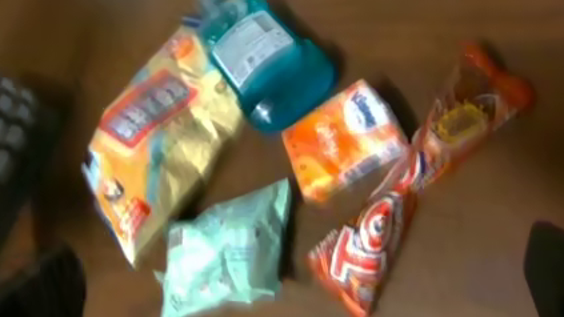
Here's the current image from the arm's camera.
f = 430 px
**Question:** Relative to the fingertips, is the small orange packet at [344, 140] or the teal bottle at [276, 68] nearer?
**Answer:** The small orange packet

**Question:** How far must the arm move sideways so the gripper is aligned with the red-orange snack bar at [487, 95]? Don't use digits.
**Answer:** Right one hundred ten millimetres

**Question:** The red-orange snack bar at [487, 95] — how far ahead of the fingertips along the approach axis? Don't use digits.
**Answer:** One hundred fifty-six millimetres

